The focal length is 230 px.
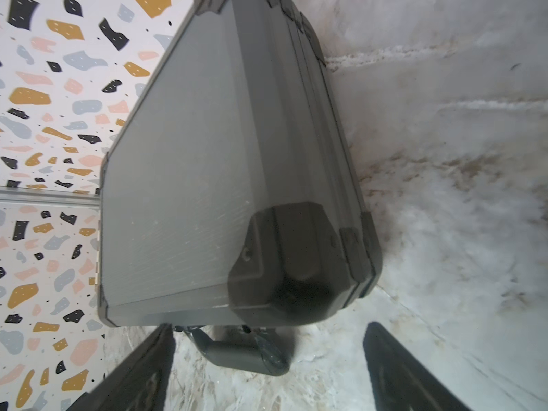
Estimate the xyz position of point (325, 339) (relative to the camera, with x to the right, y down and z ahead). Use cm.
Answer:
(4.1, 10.1, 18.8)

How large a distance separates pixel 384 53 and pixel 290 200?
145 mm

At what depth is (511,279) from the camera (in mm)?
122

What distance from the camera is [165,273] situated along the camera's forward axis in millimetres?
169

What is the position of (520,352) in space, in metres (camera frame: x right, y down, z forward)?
(0.124, 0.069, 0.118)

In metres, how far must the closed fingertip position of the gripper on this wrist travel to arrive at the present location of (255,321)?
0.018

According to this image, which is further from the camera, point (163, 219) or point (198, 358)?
point (198, 358)

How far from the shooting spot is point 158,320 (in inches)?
7.24

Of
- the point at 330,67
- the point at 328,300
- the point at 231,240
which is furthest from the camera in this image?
the point at 330,67

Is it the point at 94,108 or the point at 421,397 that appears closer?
the point at 421,397

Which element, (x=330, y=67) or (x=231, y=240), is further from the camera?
(x=330, y=67)

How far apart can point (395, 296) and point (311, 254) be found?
96 millimetres

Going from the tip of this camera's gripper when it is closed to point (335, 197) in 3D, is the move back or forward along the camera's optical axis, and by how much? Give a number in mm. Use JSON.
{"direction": "forward", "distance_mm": 31}

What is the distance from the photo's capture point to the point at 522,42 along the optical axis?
12.5 cm

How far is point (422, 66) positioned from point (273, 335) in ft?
0.764

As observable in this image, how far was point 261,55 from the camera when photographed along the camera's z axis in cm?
12.3

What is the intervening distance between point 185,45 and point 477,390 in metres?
0.274

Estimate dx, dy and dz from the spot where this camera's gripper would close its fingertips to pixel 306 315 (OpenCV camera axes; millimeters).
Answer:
(15, -6, 3)

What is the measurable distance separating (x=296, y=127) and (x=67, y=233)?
2.831ft

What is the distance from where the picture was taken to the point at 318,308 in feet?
0.323

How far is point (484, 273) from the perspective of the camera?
0.422ft

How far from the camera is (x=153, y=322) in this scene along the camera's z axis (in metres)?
0.190

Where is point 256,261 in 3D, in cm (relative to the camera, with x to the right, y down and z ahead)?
(-0.8, 2.4, 10.5)

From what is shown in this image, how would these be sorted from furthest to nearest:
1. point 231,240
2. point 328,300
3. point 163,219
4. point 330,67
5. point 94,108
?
point 94,108, point 330,67, point 163,219, point 231,240, point 328,300

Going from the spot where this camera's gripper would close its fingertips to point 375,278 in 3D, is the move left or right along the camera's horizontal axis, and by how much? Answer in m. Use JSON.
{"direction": "right", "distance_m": 0.061}

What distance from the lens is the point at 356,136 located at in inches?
7.18

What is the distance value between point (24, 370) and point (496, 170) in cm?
92.8
